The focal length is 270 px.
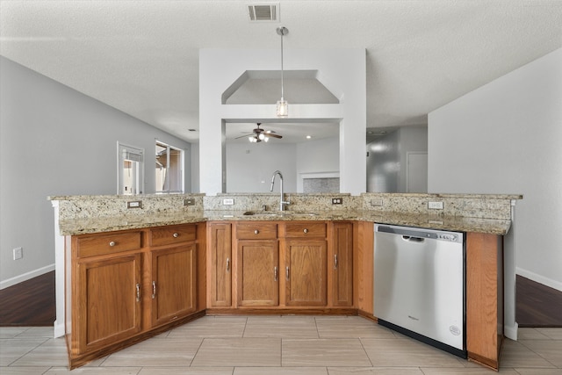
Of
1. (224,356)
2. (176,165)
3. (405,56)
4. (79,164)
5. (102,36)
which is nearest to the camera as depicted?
(224,356)

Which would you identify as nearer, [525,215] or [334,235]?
[334,235]

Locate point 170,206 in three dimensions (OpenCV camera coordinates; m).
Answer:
(-1.06, 0.19, 2.57)

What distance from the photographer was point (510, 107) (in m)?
3.53

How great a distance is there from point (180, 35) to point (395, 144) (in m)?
6.06

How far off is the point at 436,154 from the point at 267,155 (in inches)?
203

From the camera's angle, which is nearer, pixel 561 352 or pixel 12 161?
pixel 561 352

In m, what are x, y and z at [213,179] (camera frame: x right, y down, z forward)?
(-0.71, -0.08, 2.82)

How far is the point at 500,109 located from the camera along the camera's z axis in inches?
145

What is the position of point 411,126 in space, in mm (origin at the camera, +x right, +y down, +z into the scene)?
(3229, -1522, 6629)

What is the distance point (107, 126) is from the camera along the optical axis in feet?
16.2

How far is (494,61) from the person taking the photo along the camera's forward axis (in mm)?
3201

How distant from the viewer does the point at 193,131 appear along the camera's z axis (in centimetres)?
721

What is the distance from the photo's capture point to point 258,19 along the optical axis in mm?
2352

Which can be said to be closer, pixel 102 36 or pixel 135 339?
pixel 135 339

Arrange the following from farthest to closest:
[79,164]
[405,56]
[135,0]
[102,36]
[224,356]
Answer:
[79,164]
[405,56]
[102,36]
[135,0]
[224,356]

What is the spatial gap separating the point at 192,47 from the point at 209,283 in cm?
237

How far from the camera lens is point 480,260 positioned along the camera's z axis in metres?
1.65

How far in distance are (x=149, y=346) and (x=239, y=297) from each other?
2.35 ft

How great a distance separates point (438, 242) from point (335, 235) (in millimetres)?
763

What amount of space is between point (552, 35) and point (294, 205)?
306 centimetres

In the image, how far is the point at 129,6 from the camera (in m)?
2.17

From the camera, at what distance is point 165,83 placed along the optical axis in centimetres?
384
